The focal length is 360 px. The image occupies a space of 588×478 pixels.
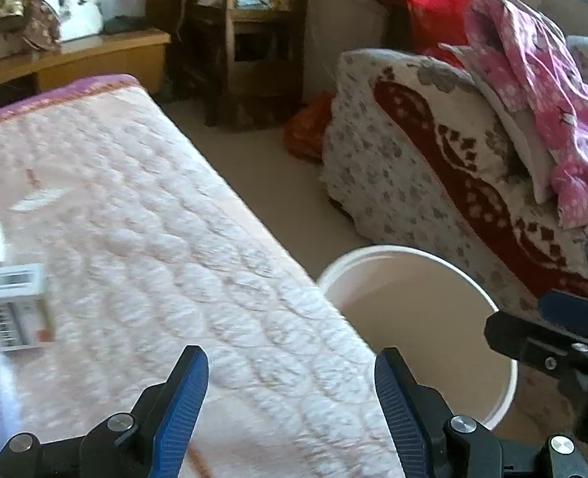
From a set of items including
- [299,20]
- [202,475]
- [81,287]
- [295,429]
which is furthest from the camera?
[299,20]

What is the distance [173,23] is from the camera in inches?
62.71

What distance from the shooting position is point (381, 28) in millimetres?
1503

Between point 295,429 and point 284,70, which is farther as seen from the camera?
point 284,70

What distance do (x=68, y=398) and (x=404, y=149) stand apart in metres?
0.852

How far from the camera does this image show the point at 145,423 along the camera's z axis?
7.2 centimetres

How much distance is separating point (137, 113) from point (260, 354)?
475 mm

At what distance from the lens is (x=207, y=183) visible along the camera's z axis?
0.407 meters

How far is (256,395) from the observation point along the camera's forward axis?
228mm

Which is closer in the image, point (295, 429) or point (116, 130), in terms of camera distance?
point (295, 429)

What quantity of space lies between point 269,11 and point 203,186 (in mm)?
1399

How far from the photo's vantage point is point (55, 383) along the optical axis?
202mm

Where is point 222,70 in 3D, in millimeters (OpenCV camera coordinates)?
(-312, -753, 1446)

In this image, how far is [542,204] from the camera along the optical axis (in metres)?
0.615

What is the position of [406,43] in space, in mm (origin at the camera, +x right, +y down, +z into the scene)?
(522, -924, 1445)

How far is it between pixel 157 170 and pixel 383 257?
12.61 inches

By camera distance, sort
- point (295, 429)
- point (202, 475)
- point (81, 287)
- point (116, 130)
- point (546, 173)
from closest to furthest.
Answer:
point (202, 475), point (295, 429), point (81, 287), point (116, 130), point (546, 173)

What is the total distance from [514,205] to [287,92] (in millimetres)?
1298

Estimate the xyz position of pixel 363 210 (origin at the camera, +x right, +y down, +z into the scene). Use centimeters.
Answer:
(21.1, -9.0, 108.0)

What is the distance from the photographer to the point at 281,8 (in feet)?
4.691

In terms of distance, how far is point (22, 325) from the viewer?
0.613 feet

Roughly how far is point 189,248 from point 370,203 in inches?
31.31

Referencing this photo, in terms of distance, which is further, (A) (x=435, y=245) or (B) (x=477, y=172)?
(A) (x=435, y=245)
